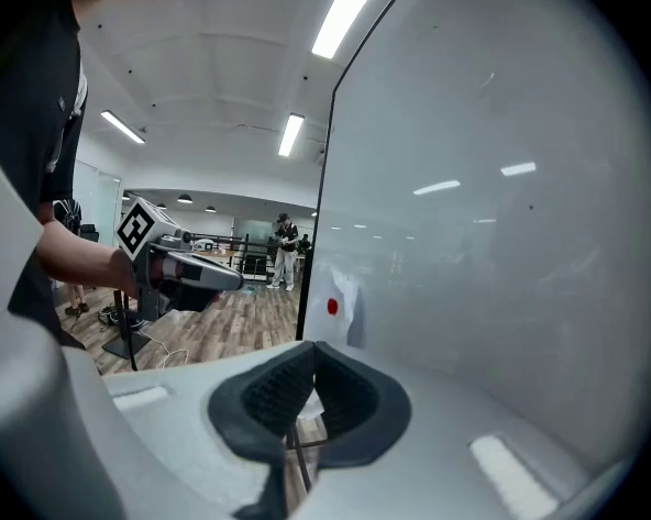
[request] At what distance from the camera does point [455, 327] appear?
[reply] 10.7 centimeters.
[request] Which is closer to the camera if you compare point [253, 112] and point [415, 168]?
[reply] Point [415, 168].
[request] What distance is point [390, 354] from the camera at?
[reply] 16.3 centimeters.
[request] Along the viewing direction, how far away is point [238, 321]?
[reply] 220.7 centimeters.
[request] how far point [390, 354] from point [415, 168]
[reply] 21.0 centimeters.
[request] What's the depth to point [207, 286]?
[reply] 17.7 centimeters.
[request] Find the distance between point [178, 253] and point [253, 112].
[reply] 421.4 centimeters.
